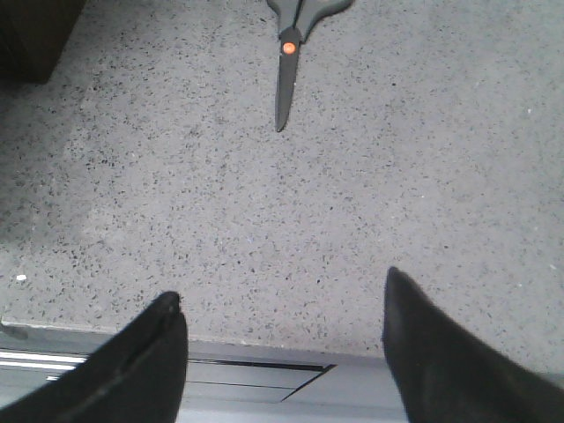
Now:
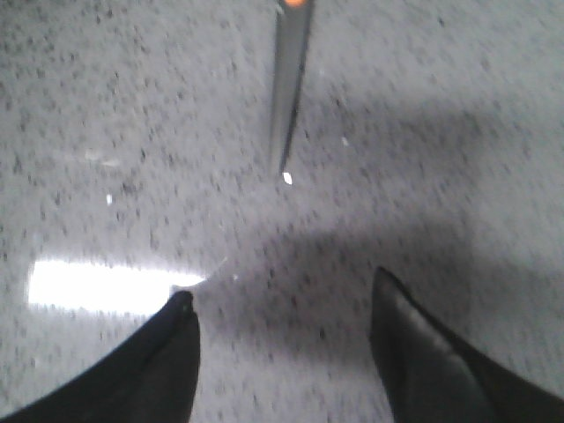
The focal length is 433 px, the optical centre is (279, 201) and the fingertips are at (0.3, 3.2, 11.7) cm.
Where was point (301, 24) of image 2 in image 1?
[293, 63]
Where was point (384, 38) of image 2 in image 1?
[338, 72]
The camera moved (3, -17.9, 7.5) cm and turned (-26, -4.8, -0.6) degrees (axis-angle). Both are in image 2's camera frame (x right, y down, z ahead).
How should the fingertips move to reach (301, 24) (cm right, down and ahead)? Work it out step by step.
In image 1: (293, 63)
Lens distortion: small
With the camera's turn undone = (293, 63) rotated by (26, 4.8, 0.6) degrees = (344, -215)
Shift in y = -215 - 24 = -239 px
Pixels from centre = -215 - 201 = -416 px
Depth = (focal length * move down - pixels from centre * move ahead) / shift = (433 * (-17.9) - (-416) * 7.5) / (-239) = (-7750.7 - (-3120)) / (-239) = -4630.7 / (-239) = 19.4 cm
Right of the camera = (x - centre x) * depth / focal length = (301 - 279) * 19.4 / 433 = 1.0 cm
Down from the camera = (y - centre y) * depth / focal length = (24 - 201) * 19.4 / 433 = -7.9 cm
From the fingertips = (right, down, depth) - fingertips = (1.0, -7.9, 19.4) - (0.3, 3.2, 11.7) = (0.7, -11.1, 7.7) cm
Between the fingers? no
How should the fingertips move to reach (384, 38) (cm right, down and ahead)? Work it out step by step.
In image 1: (338, 72)
Lens distortion: small
With the camera's turn undone = (338, 72) rotated by (26, 4.8, 0.6) degrees = (403, -202)
Shift in y = -202 - 38 = -240 px
Pixels from centre = -202 - 201 = -403 px
Depth = (focal length * move down - pixels from centre * move ahead) / shift = (433 * (-17.9) - (-403) * 7.5) / (-240) = (-7750.7 - (-3022.5)) / (-240) = -4728.2 / (-240) = 19.7 cm
Right of the camera = (x - centre x) * depth / focal length = (384 - 279) * 19.7 / 433 = 4.8 cm
Down from the camera = (y - centre y) * depth / focal length = (38 - 201) * 19.7 / 433 = -7.4 cm
From the fingertips = (right, down, depth) - fingertips = (4.8, -7.4, 19.7) - (0.3, 3.2, 11.7) = (4.5, -10.6, 8.0) cm
Between the fingers? no
